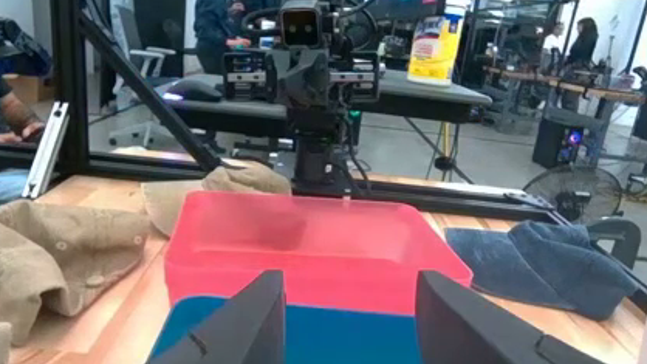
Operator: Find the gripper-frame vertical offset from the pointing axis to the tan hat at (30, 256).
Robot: 123mm down
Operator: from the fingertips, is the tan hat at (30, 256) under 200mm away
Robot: no
